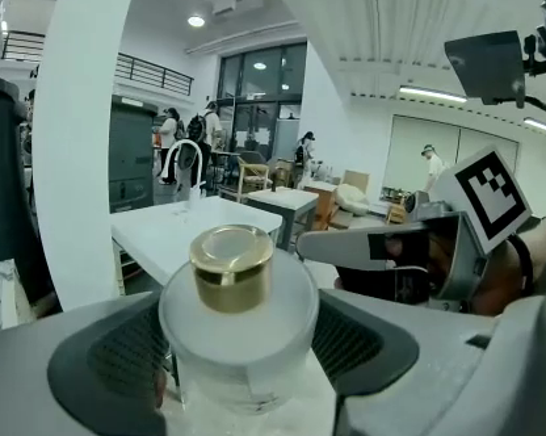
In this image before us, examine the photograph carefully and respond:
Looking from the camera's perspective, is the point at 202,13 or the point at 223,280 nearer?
the point at 223,280

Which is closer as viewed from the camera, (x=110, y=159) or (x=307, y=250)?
(x=307, y=250)

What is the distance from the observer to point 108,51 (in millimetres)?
309

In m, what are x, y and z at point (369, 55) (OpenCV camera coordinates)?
(1.582, -2.415, 2.377)

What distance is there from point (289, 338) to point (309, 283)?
24 millimetres

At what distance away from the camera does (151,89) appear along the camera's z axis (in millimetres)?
4575

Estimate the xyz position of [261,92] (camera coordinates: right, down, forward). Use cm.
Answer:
(-25.4, -389.2, 545.4)

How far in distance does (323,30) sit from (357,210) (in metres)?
3.59

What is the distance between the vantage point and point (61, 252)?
1.182ft

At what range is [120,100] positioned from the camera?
62.9cm

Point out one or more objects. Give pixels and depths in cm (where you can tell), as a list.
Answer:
- frosted glass bottle (239, 340)
- gold cap (231, 264): 6.0 cm

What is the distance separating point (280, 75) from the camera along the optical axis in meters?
5.08

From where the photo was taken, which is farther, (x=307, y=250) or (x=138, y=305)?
(x=307, y=250)

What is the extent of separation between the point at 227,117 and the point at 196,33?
3.14m

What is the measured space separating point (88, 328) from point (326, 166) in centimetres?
523.6

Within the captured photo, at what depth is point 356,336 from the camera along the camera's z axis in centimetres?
6.2

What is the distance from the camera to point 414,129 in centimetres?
404.9

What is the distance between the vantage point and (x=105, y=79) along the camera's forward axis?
338mm
